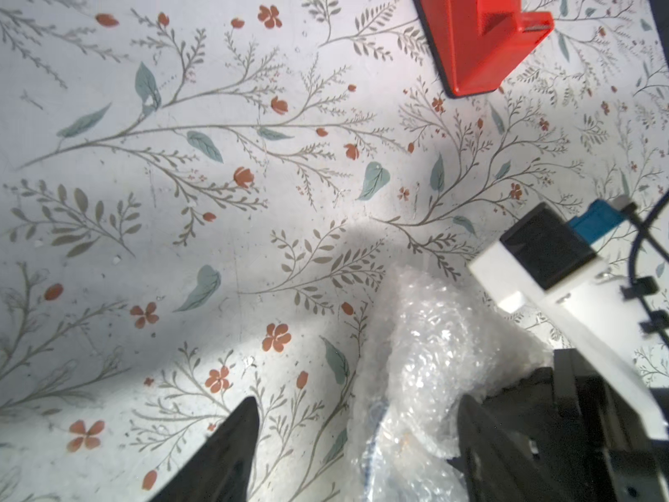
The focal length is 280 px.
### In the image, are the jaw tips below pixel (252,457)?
no

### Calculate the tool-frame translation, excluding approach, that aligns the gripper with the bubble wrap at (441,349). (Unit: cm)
4.5 cm to the right and 2.3 cm down

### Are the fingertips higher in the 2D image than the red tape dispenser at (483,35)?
no

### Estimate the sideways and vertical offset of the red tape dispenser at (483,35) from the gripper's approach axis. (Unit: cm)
9.5 cm to the right and 12.7 cm up

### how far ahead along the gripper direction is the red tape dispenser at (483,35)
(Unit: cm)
19.1 cm

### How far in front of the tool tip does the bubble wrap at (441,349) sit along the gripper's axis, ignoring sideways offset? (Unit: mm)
49 mm

